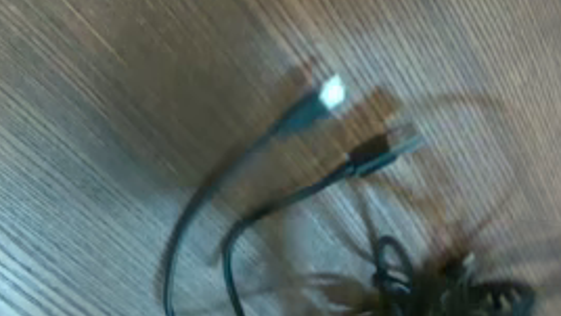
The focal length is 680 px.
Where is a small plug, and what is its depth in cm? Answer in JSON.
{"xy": [398, 141], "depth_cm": 28.2}
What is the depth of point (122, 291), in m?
0.283
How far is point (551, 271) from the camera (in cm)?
35.1
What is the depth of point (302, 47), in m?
0.248
